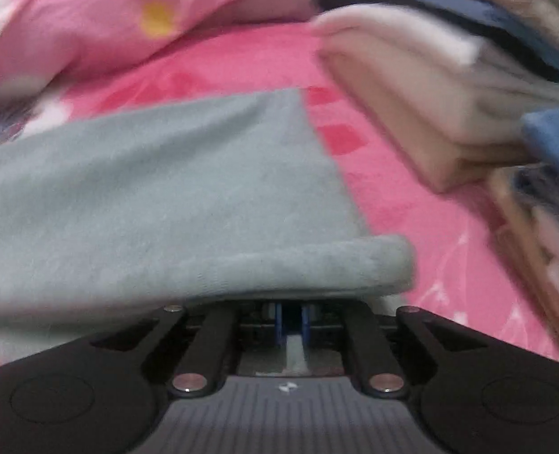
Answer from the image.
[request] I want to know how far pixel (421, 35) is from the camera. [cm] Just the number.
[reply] 18.7
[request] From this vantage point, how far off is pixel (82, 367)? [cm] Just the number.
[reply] 5.7
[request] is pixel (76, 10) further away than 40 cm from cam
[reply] no
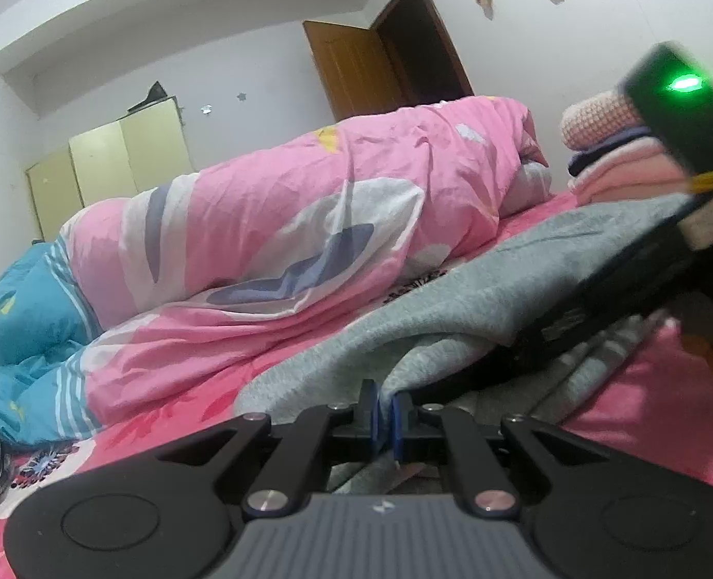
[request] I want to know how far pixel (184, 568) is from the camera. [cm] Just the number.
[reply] 4.1
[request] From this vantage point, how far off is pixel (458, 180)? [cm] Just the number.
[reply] 59.0
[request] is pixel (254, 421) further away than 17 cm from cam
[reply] no
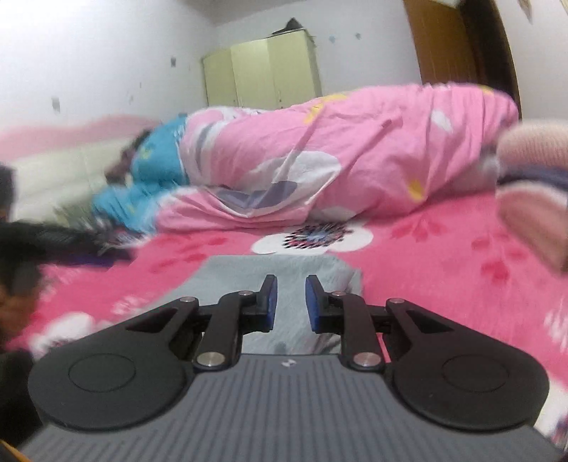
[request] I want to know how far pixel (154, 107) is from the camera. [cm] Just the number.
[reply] 167.2
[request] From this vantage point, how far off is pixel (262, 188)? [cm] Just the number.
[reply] 59.7
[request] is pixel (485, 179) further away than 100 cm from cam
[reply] no
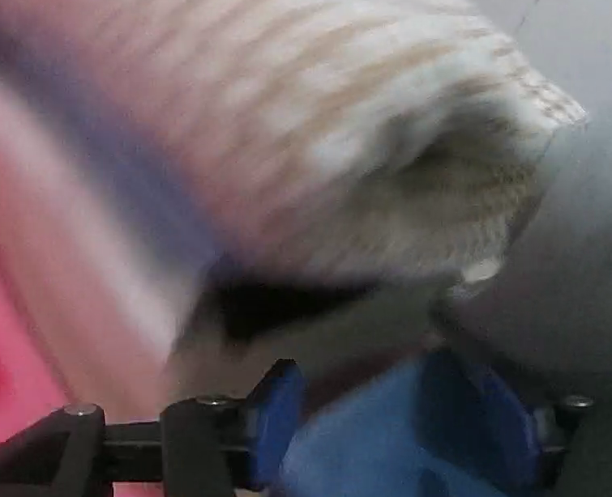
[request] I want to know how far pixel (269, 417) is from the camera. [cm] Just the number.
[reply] 11.1
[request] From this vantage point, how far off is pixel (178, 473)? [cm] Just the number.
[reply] 8.2
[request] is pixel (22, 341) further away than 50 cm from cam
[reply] no
